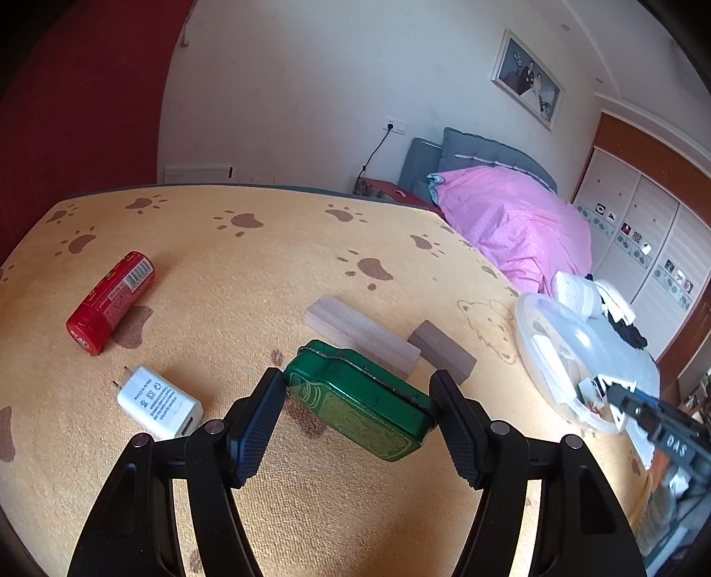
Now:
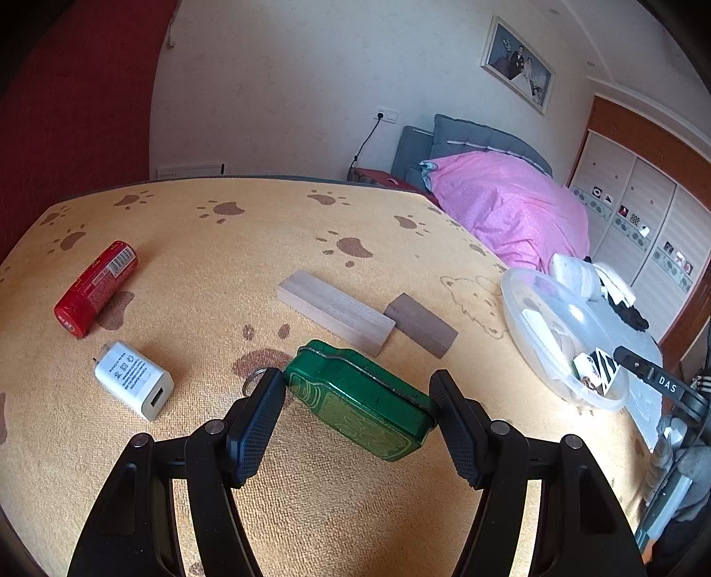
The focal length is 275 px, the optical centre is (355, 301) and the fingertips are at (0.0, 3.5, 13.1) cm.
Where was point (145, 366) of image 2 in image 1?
[175, 395]
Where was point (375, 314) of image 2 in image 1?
[401, 341]
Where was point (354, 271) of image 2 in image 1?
[376, 295]
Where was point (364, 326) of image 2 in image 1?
[392, 354]
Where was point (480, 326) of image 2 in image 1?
[494, 352]
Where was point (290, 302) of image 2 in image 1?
[318, 326]
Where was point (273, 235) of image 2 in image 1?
[293, 252]
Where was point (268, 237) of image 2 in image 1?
[288, 255]
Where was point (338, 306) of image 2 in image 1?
[366, 333]
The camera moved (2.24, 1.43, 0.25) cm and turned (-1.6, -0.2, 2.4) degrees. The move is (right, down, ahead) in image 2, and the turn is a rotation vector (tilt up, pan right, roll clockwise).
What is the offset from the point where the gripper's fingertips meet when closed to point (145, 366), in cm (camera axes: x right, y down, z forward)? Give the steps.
In image 1: (175, 395)
Lens distortion: too large to triangulate
Estimated depth ≈ 11.5 cm
Right of the camera ≈ -11.5 cm
Down from the camera ≈ 3.6 cm
Offset = (right, down, depth) - fingertips = (-11.5, 3.6, 11.5) - (0.0, 3.5, 13.1) = (-11.5, 0.1, -1.6) cm
Between the fingers? no
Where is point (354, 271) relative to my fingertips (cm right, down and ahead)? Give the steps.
In image 1: (376, 295)
Lens distortion: small
With the camera's turn undone = (376, 295) rotated by (1.6, 0.2, -2.4) degrees = (377, 286)
Shift in x = 377 - 354 = 23 px
Pixels from centre = 377 - 355 = 22 px
Depth = (focal length · move right - pixels from centre · move ahead) / shift = (275 · 2.24 - 22 · 0.25) / 23 = (616 - 5.5) / 23 = 610.5 / 23 = 26.5 cm
Right of the camera = (x - centre x) · depth / focal length = (354 - 355) · 26.5 / 275 = -0.1 cm
Down from the camera = (y - centre y) · depth / focal length = (271 - 301) · 26.5 / 275 = -2.9 cm
Offset = (right, down, depth) - fingertips = (-0.1, -2.9, 26.5) - (0.0, 3.5, 13.1) = (-0.1, -6.4, 13.4) cm
Between the fingers? no
